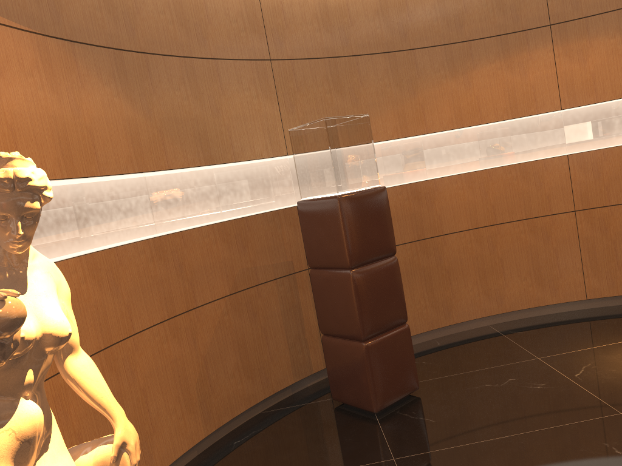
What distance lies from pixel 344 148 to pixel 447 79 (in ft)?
5.96

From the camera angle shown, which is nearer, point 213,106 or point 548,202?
point 213,106

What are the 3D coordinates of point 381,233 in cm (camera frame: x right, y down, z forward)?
(48, 1, 363)

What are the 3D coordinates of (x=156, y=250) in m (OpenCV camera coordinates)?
(-0.95, 0.11, 3.32)

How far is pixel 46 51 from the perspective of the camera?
2.77m

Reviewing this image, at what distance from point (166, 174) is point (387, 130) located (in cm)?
207

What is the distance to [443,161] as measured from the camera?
483 cm

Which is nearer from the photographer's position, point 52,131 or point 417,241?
point 52,131

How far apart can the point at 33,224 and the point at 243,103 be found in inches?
106

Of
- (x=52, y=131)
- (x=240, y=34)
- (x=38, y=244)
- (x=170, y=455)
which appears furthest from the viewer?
(x=240, y=34)

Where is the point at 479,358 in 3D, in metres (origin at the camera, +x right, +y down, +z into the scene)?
(1.34, 1.00, 4.28)

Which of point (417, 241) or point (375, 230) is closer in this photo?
point (375, 230)

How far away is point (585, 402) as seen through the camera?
3.28 metres

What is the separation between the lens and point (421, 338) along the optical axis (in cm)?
492

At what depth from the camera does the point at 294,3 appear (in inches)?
169

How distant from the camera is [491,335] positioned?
4760mm

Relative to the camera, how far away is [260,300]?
13.1 ft

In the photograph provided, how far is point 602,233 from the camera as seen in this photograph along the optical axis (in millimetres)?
4870

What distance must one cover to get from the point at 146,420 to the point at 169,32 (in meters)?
2.46

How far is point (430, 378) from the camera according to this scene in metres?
4.06

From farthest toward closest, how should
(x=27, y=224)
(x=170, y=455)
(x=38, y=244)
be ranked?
1. (x=170, y=455)
2. (x=38, y=244)
3. (x=27, y=224)

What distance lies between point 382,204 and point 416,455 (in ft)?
5.17

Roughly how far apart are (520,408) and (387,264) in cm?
122
